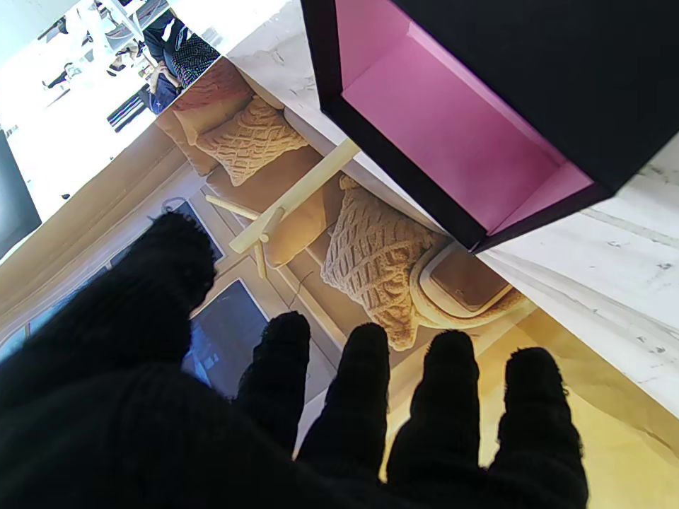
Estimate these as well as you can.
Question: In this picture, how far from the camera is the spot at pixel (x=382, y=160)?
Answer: approx. 22.9 centimeters

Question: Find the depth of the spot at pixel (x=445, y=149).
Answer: approx. 22.8 centimeters

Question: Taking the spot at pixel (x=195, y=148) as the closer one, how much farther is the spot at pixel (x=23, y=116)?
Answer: approx. 277.5 centimeters

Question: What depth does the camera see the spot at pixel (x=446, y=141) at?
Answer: approx. 22.9 centimeters

